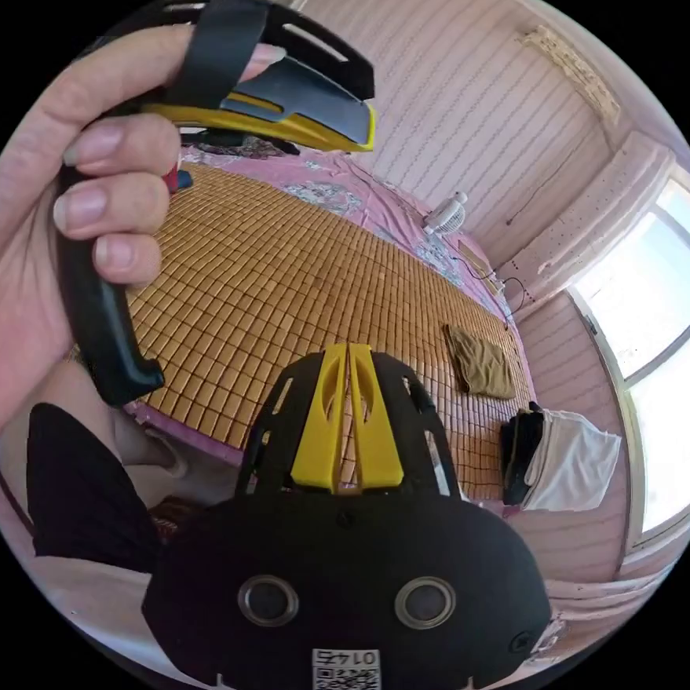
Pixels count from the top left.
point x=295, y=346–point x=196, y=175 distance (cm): 85.3
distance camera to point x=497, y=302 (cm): 109.7
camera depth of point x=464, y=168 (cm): 127.0
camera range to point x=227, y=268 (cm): 45.5
